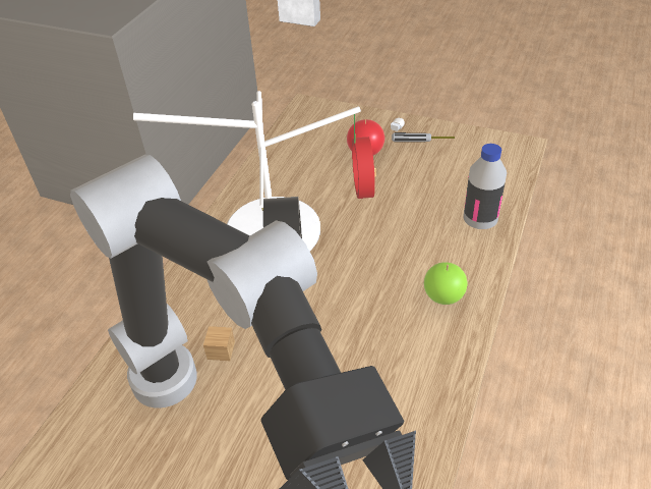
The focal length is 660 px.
The cube near (219, 343) vs the screwdriver near (415, 137), which is nearer the lens? Tell me briefly. The cube.
Assess if the surface at (5, 466) is at a larger distance from the camera than the surface at (194, 322). Yes or no? Yes.
What is the direct line distance between the surface at (296, 297) and the bottle near (485, 188) (metres)? Tell me briefly. Around 0.578m.
How far into the scene is the surface at (183, 319), counting from the camera (metres)? Tell me briefly. 0.992m from the camera.
The surface at (310, 222) — depth (metres)? Answer in a sentence. It's about 1.110m away.
In this picture, how far from the camera is the bottle near (485, 188) (metres)? Tell me briefly. Maybe 1.041m.
